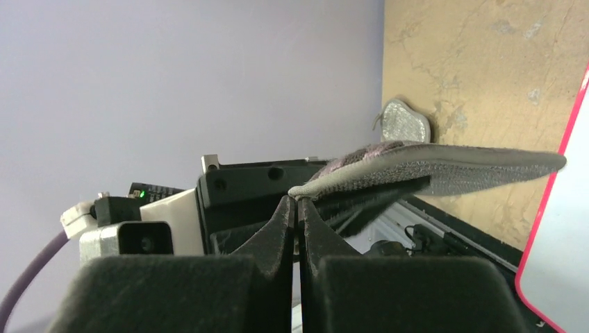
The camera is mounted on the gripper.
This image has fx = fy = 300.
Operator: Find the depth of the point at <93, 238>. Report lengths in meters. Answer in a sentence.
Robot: Along the camera's viewing axis, the point at <93, 238> is 0.148 m out.
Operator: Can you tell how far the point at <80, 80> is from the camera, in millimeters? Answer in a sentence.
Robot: The estimated depth of the point at <80, 80> from the camera is 532 mm.
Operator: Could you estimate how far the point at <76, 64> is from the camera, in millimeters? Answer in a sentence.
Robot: In this image, the depth of the point at <76, 64> is roughly 526 mm.
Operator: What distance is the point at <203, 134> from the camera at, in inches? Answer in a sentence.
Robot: The estimated depth of the point at <203, 134> from the camera is 23.8 in.
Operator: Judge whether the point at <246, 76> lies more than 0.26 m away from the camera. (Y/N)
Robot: Y
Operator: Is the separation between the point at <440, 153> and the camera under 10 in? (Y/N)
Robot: Y
